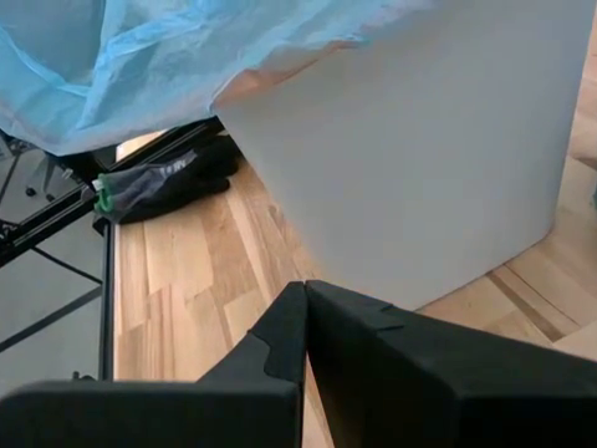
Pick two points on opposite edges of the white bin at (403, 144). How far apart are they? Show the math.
Physical size ~ 18.1 cm
Opposite edges: (291, 221), (579, 81)
Apparent size = sqrt((579 - 291)**2 + (221 - 81)**2) = 320 px
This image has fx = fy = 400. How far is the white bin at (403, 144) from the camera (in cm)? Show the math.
Distance from the camera = focal length * physical size / apparent size = 400 * 18.1 / 320 = 22.6 cm
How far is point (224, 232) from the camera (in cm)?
50.7
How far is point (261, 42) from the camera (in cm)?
16.3
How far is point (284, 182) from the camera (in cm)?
21.6
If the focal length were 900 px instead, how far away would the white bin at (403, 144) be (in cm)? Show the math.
Distance from the camera = focal length * physical size / apparent size = 900 * 18.1 / 320 = 50.9 cm
